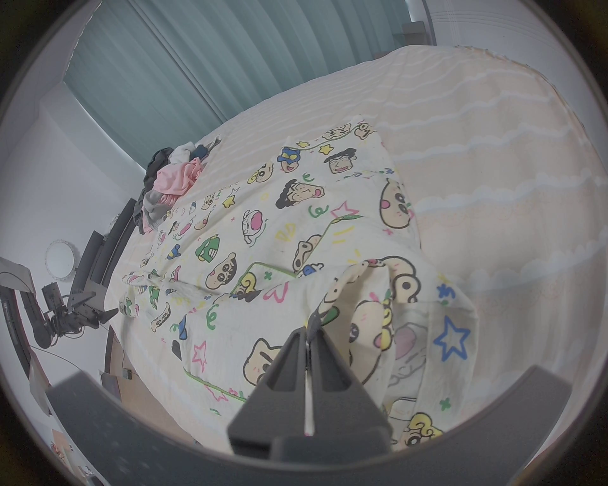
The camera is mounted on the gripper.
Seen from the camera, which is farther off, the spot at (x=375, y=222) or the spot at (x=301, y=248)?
The spot at (x=301, y=248) is the more distant one.

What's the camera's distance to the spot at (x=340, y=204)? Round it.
The depth is 15 centimetres.

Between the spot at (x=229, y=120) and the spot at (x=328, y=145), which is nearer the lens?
Looks like the spot at (x=328, y=145).

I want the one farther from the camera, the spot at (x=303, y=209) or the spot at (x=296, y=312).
The spot at (x=303, y=209) is the more distant one.

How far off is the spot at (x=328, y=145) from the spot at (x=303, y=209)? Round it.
12 centimetres

